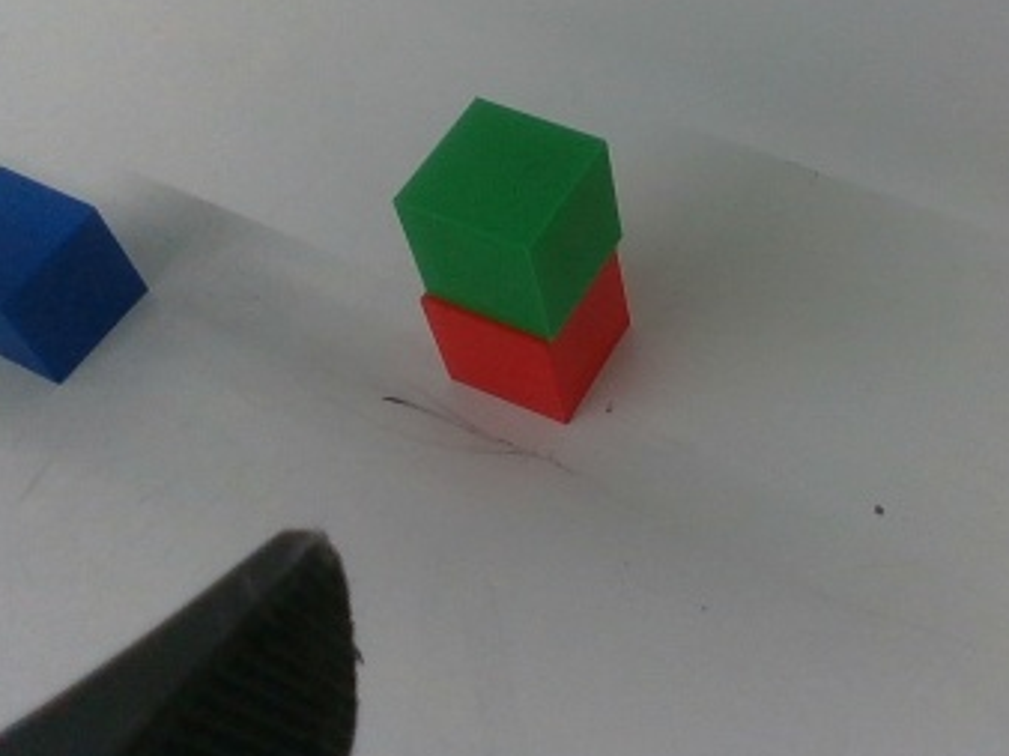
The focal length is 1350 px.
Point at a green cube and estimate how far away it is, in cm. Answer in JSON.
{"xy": [505, 201], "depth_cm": 41.2}
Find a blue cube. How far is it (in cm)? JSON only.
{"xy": [22, 267], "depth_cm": 47.7}
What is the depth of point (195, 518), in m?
0.47
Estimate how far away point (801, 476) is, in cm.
46.7
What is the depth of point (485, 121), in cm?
43.1
